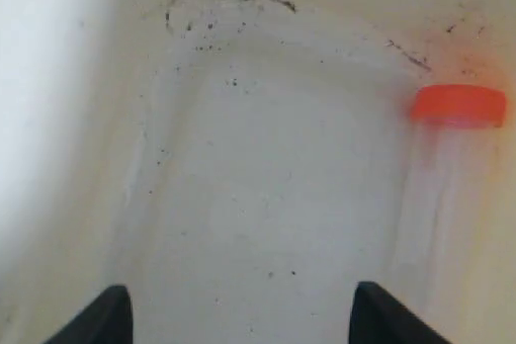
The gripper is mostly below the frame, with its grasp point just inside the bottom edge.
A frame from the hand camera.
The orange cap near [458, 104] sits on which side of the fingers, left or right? Right
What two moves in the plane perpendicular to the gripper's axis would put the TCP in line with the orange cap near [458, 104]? 9.0 cm to the right, 3.2 cm up
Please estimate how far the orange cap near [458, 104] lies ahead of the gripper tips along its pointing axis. 10.8 cm
